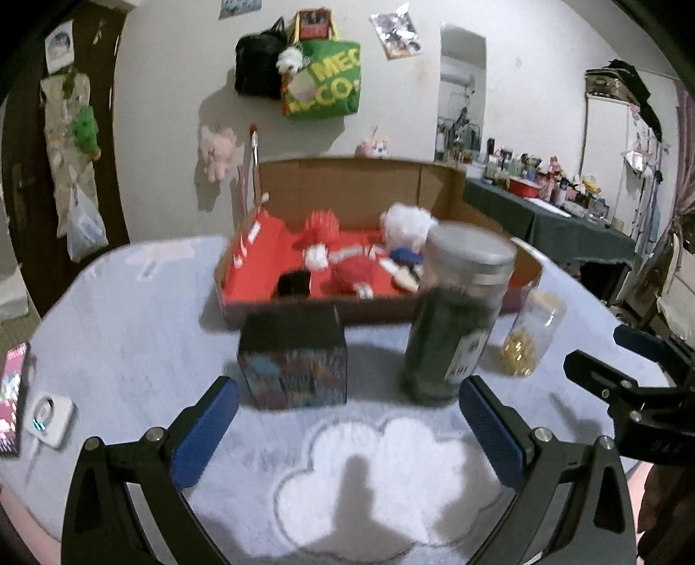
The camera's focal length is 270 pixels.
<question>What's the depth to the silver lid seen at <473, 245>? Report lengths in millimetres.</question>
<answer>about 134 millimetres</answer>
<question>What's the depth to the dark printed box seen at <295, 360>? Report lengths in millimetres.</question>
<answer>about 155 millimetres</answer>
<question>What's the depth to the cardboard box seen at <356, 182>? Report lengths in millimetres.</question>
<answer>about 423 millimetres</answer>
